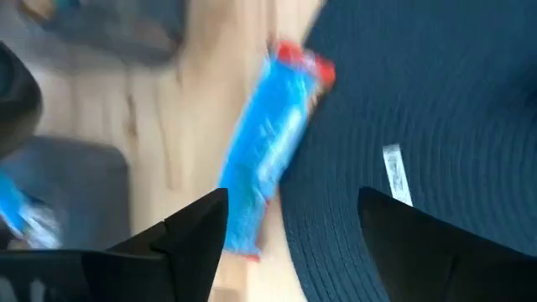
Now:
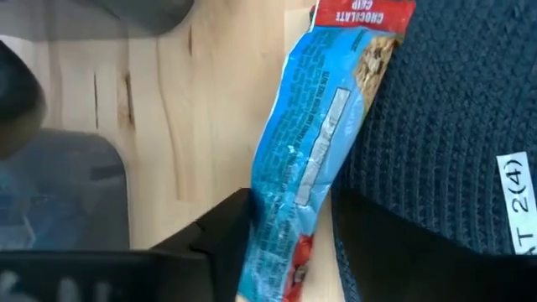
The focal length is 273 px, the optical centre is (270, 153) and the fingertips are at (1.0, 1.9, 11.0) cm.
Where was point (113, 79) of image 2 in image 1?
[120, 103]
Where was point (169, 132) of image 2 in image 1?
[163, 139]
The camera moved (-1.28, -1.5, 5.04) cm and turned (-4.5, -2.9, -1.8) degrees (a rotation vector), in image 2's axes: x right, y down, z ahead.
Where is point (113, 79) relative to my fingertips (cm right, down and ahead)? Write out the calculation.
In image 1: (120, 103)
Lens distortion: small
With the camera's turn undone = (120, 103) rotated by (4.5, 2.9, 1.8) degrees = (137, 78)
Shift in x = 137 − 113 = 24 px
Pixels from centre = 137 − 270 = -133 px
Depth = (focal length × move right − pixels from centre × move ahead) ÷ shift = (273 × (-1.28) − (-133) × 5.04) ÷ 24 = (-349.44 − (-670.32)) ÷ 24 = 320.88 ÷ 24 = 13.4 cm
Right of the camera = (x − centre x) × depth ÷ focal length = (113 − 270) × 13.4 ÷ 273 = -7.7 cm
Down from the camera = (y − centre y) × depth ÷ focal length = (79 − 153) × 13.4 ÷ 273 = -3.6 cm
Offset = (right, down, depth) − fingertips = (-7.7, -3.6, 13.4) − (1.0, 1.9, 11.0) = (-8.7, -5.5, 2.4) cm
If I closed now, would that point be between the fingertips? no
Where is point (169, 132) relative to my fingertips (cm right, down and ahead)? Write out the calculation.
In image 1: (163, 139)
Lens distortion: small
With the camera's turn undone = (163, 139) rotated by (4.5, 2.9, 1.8) degrees = (179, 115)
Shift in y = 115 − 132 = -17 px
Pixels from centre = 115 − 153 = -38 px
Depth = (focal length × move down − pixels from centre × move ahead) ÷ shift = (273 × (-1.5) − (-38) × 5.04) ÷ (-17) = (-409.5 − (-191.52)) ÷ (-17) = -217.98 ÷ (-17) = 12.8 cm
Right of the camera = (x − centre x) × depth ÷ focal length = (169 − 270) × 12.8 ÷ 273 = -4.7 cm
Down from the camera = (y − centre y) × depth ÷ focal length = (132 − 153) × 12.8 ÷ 273 = -1.0 cm
Offset = (right, down, depth) − fingertips = (-4.7, -1.0, 12.8) − (1.0, 1.9, 11.0) = (-5.7, -2.9, 1.8) cm
If I closed now, would that point be between the fingertips? no
